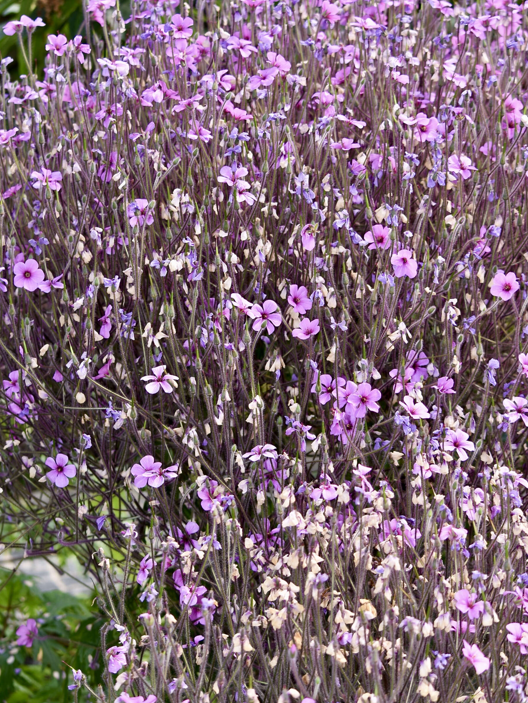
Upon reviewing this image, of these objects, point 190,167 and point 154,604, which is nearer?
point 154,604

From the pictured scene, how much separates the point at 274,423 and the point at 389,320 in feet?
1.67

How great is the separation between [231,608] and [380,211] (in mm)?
987

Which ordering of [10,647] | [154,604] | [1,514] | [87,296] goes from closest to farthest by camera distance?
[154,604] < [87,296] < [1,514] < [10,647]

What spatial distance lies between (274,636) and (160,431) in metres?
0.55

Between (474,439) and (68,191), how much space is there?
123cm

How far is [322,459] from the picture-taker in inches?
76.2

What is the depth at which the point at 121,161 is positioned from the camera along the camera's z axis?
2160 mm

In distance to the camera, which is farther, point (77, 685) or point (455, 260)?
point (455, 260)

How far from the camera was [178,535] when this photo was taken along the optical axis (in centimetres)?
206

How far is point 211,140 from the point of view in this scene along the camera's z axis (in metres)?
2.22

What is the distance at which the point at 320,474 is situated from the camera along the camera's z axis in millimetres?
1984

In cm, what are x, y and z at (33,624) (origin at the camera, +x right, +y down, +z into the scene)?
(-89, 106, 323)

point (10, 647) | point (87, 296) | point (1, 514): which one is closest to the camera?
point (87, 296)

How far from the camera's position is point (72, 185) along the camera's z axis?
2.19 meters

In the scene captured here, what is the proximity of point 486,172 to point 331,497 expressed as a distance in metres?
1.04

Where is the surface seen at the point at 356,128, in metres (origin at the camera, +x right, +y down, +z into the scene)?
(0.27, -0.65, 2.40)

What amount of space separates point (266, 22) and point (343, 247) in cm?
104

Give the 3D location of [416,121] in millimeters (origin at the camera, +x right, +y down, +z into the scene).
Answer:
(398, -603, 2164)

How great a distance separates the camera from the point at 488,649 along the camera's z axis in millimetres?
1746

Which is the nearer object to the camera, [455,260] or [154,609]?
[154,609]

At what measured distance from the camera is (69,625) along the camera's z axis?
370 cm

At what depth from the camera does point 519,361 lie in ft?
6.49
